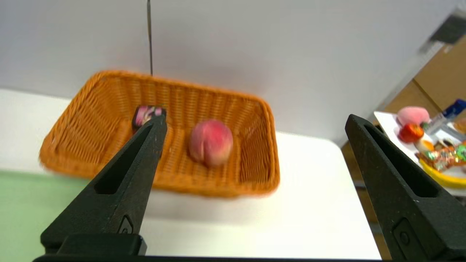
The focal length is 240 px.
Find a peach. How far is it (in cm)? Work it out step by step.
Pixel: (211, 140)
Opposite edges: (206, 164), (216, 120)
Apparent span = sqrt((216 - 206)**2 + (164 - 120)**2) = 45 px
Physical span ~ 6.8 cm
Depth = focal length * physical span / apparent span = 240 * 6.8 / 45 = 36.3 cm
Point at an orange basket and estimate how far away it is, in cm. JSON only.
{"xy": [91, 131], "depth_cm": 34.8}
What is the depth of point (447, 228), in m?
0.067
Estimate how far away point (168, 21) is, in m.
0.331
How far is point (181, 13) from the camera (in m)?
0.322
